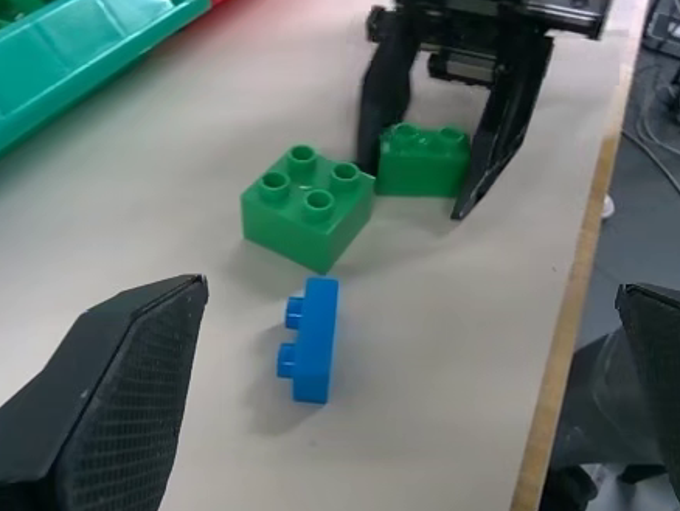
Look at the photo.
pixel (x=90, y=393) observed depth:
7 cm
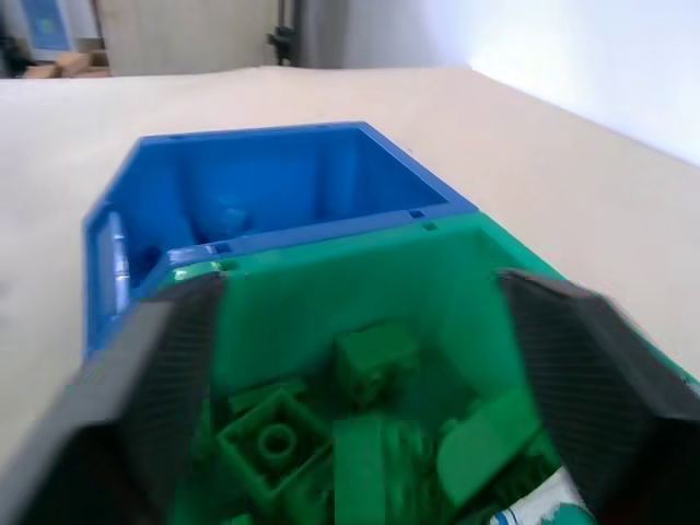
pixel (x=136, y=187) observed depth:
24 cm
